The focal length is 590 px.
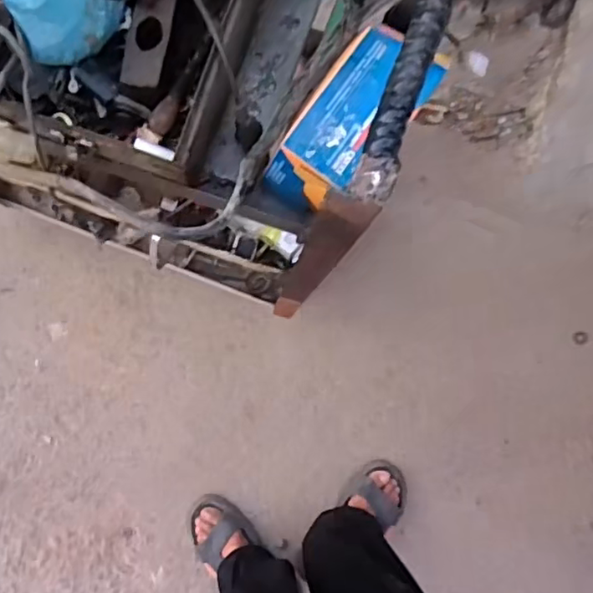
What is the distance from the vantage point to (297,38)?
575 millimetres

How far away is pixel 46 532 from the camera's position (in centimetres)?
119.6

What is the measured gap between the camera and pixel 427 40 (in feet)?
1.40

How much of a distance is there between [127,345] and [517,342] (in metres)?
0.82

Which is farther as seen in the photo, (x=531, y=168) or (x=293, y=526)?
(x=531, y=168)

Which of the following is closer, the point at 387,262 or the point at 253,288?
the point at 253,288

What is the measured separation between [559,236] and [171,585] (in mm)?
1094

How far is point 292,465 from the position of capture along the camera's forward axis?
1.24 m

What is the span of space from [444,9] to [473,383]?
987 millimetres

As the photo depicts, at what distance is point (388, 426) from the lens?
1.27 m

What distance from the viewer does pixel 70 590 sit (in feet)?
3.88

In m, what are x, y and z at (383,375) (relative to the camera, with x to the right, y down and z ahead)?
(0.170, 0.172, 1.288)

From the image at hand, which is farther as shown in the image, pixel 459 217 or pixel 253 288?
pixel 459 217

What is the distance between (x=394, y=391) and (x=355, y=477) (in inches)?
7.74

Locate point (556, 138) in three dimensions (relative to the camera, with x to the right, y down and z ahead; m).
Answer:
(0.511, -0.314, 1.361)

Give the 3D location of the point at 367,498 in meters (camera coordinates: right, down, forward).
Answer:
(0.133, 0.409, 1.210)

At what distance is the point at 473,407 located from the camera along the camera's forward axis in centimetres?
130.4

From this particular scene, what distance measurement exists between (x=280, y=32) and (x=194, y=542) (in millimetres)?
1002

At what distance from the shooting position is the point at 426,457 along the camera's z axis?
1276mm

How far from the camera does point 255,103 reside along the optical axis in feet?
1.85

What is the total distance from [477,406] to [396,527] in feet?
0.99
